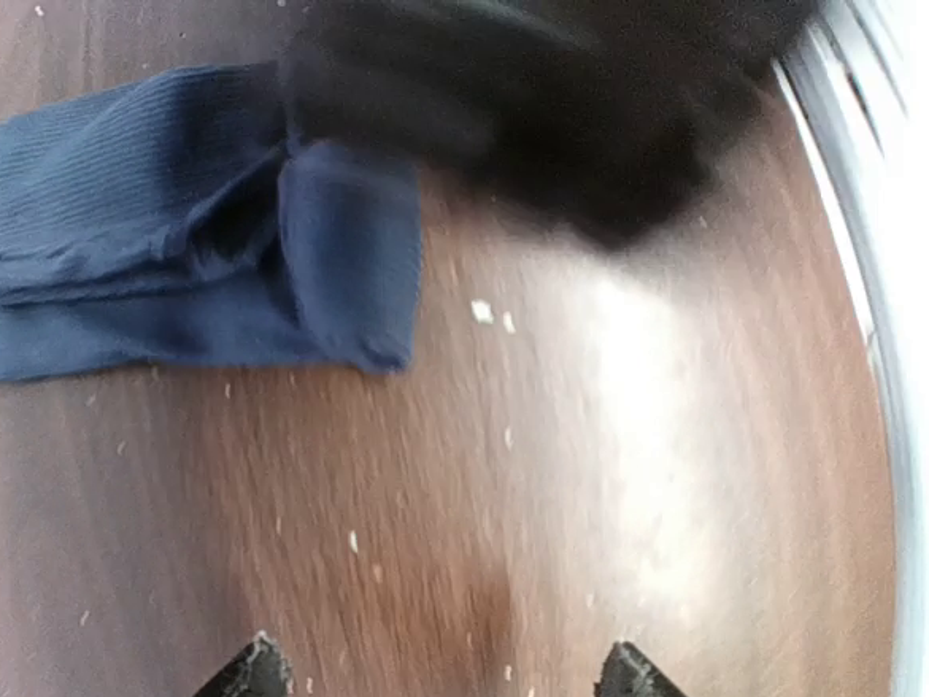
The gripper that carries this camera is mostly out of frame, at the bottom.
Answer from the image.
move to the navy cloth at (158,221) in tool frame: Left: 7.4 cm / up: 7.8 cm / forward: 6.6 cm.
